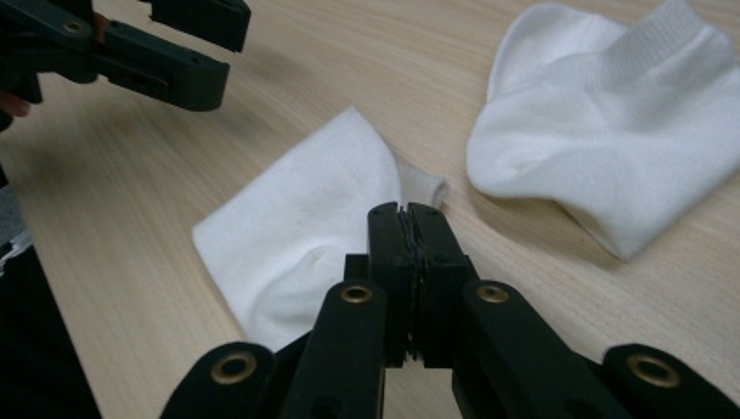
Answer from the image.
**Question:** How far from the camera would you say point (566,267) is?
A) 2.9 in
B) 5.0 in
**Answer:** B

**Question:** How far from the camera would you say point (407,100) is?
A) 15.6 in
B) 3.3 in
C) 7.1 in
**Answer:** C

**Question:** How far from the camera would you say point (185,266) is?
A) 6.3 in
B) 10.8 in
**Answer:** A

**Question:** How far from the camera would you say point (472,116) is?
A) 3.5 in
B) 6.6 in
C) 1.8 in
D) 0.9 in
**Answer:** B

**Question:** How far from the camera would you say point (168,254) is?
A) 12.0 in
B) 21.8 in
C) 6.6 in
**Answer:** C

